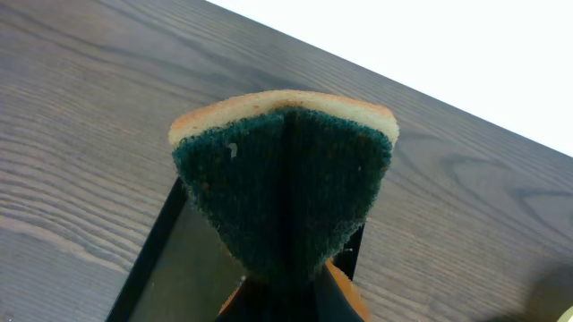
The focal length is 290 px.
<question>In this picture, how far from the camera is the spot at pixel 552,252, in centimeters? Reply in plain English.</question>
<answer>Seen from the camera, the spot at pixel 552,252 lies at a depth of 37.6 cm.</answer>
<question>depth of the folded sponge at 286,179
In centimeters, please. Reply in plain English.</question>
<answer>The z-distance from the camera to the folded sponge at 286,179 is 6.4 cm.</answer>
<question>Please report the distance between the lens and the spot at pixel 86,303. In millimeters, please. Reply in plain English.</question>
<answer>The spot at pixel 86,303 sits 257 mm from the camera.</answer>
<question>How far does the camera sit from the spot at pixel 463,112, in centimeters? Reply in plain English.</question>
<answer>The distance between the lens and the spot at pixel 463,112 is 43.1 cm.</answer>
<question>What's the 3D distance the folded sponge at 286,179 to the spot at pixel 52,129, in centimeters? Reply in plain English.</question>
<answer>The folded sponge at 286,179 and the spot at pixel 52,129 sit about 34.7 cm from each other.</answer>
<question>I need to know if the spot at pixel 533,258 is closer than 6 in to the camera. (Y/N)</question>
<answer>N</answer>
